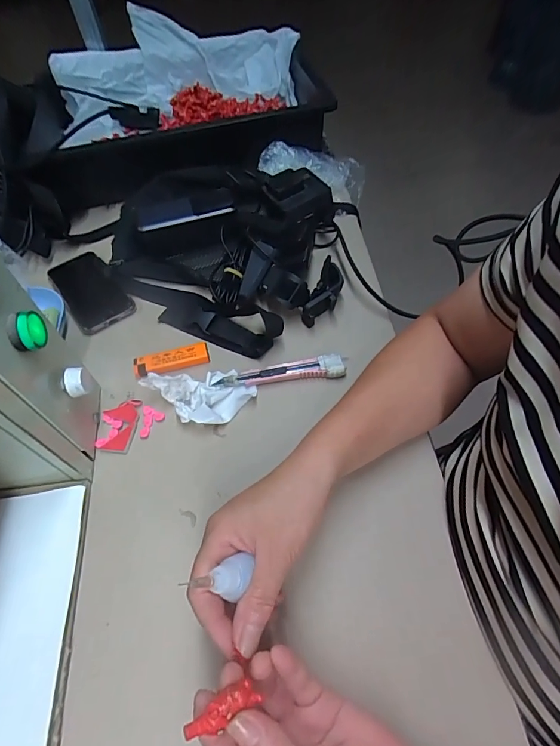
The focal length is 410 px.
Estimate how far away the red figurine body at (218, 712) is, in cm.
21.8
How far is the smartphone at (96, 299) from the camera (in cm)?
51.9
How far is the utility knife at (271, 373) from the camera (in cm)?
42.7
